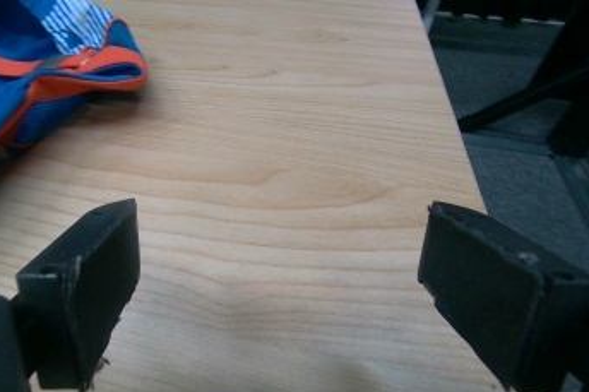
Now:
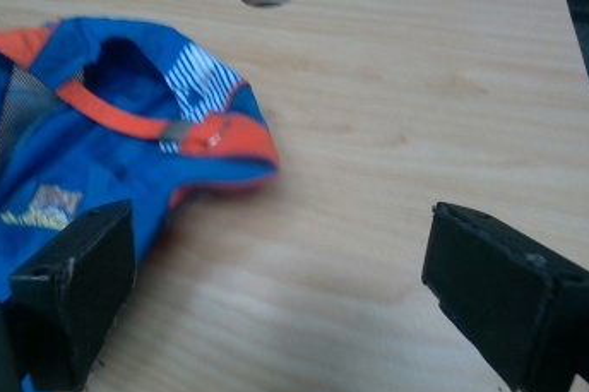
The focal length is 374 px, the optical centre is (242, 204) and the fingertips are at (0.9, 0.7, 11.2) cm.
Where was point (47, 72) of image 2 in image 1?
out of view
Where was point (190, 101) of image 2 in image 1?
[69, 44]
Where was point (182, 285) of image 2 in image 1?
[52, 190]
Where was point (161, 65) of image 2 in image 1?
[38, 12]
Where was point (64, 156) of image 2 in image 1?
out of view
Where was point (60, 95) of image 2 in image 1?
out of view
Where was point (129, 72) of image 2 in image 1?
[12, 32]
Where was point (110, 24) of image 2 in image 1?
out of view
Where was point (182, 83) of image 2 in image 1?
[59, 24]
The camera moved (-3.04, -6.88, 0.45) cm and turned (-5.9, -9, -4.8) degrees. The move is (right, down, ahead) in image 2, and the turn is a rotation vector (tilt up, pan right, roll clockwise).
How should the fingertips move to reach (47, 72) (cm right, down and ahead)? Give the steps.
Same point in image 1: out of view, so can't triangulate
Estimated depth ≈ 22.3 cm
Right of the camera ≈ -11.8 cm
Down from the camera ≈ -8.0 cm
From the fingertips = (right, down, depth) - fingertips = (-11.8, -8.0, 22.3) - (0.9, 0.7, 11.2) = (-12.7, -8.7, 11.1) cm
If I closed now, would that point be between the fingertips? no
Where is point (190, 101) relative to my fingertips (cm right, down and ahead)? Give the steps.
Same point in image 1: (69, 44)
Lens distortion: small
Without the rotation = (69, 44) rotated by (5.9, 9, 4.8) degrees = (144, -5)
Disparity in y = -5 - 101 = -106 px
Pixels from centre = -5 - 204 = -209 px
Depth = (focal length * move down - pixels from centre * move ahead) / disparity = (374 * (-6.88) - (-209) * 0.45) / (-106) = (-2573.12 - (-94.05)) / (-106) = -2479.07 / (-106) = 23.4 cm
Right of the camera = (x - centre x) * depth / focal length = (190 - 242) * 23.4 / 374 = -3.3 cm
Down from the camera = (y - centre y) * depth / focal length = (101 - 204) * 23.4 / 374 = -6.4 cm
From the fingertips = (right, down, depth) - fingertips = (-3.3, -6.4, 23.4) - (0.9, 0.7, 11.2) = (-4.2, -7.1, 12.2) cm
If I closed now, would that point be between the fingertips? no
